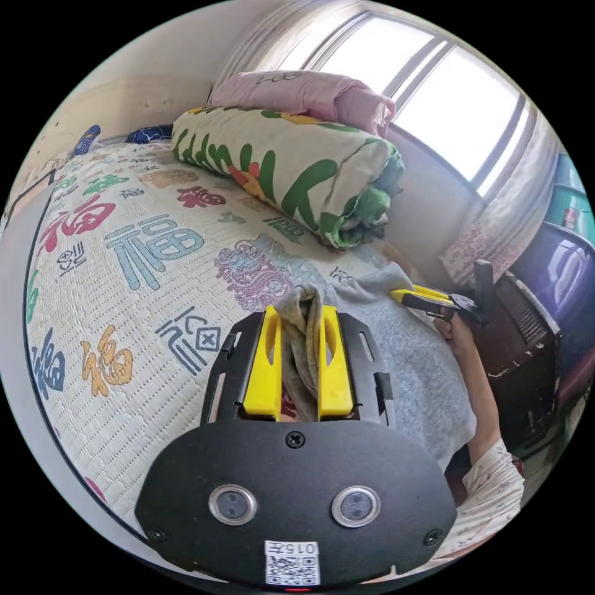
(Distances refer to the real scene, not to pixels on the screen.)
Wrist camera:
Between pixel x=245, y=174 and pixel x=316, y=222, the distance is 329 millimeters.
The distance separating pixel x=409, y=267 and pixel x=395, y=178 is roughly 566 millimeters.
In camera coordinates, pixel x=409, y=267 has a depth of 956 millimeters.
